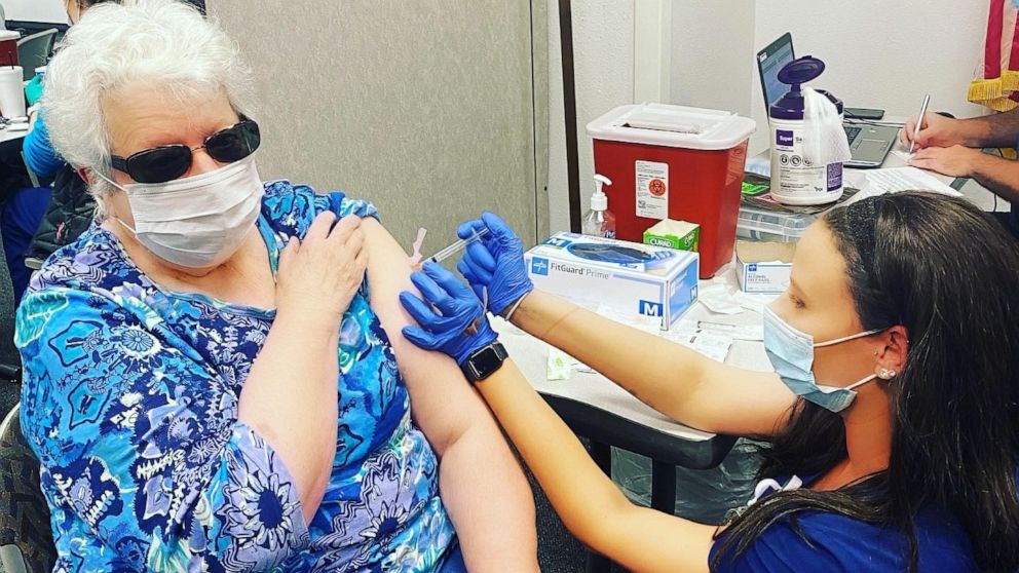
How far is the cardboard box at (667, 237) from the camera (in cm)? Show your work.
Edge pixels: (643, 231), (699, 240)
Real span: about 11.8 cm
Span in the image = sqrt((699 - 643)^2 + (240 - 231)^2) = 57 px
Focal length: about 900 px
Distance from the camera = focal length * real span / span in the image = 900 * 11.8 / 57 = 186.3 cm
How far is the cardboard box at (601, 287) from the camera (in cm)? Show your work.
Edge pixels: (526, 268), (698, 295)
Real span: about 33.5 cm
Span in the image = sqrt((698 - 526)^2 + (295 - 268)^2) = 174 px
Distance from the camera = focal length * real span / span in the image = 900 * 33.5 / 174 = 173.3 cm
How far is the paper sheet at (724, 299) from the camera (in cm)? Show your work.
Edge pixels: (698, 300), (738, 301)
Real span: about 8.0 cm
Span in the image = sqrt((738 - 698)^2 + (301 - 300)^2) = 40 px
Distance from the camera = focal length * real span / span in the image = 900 * 8.0 / 40 = 180.0 cm
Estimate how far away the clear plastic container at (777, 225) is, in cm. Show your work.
Edge pixels: (739, 211), (815, 220)
Real span: about 17.6 cm
Span in the image = sqrt((815 - 739)^2 + (220 - 211)^2) = 77 px
Distance from the camera = focal length * real span / span in the image = 900 * 17.6 / 77 = 205.7 cm
